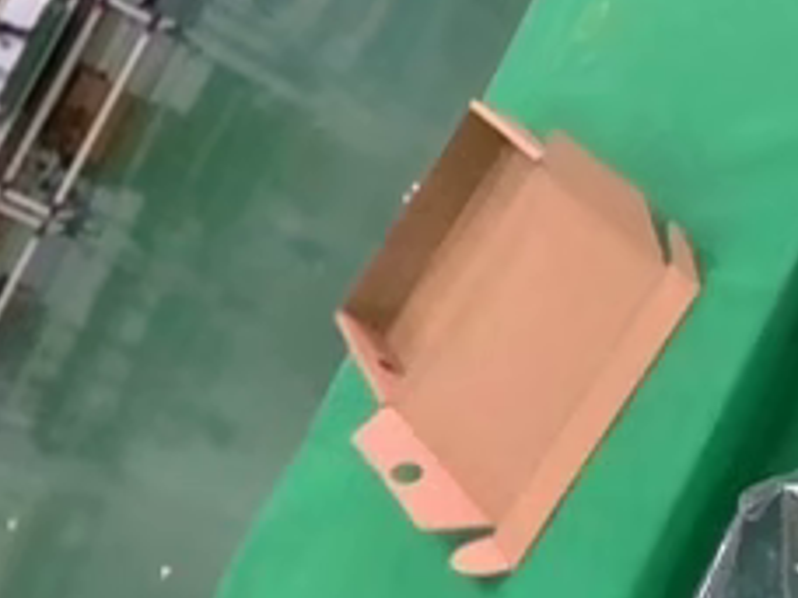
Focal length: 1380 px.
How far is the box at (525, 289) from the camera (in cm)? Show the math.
Real size ≈ 29.7 cm
Opposite edges: (392, 489), (606, 169)
Apparent size = √((606 - 392)² + (489 - 169)²) = 385 px
Distance from the camera = focal length · real size / apparent size = 1380 · 29.7 / 385 = 106.5 cm
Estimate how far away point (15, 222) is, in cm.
696.5
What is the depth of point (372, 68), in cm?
458.4
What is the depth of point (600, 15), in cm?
123.2
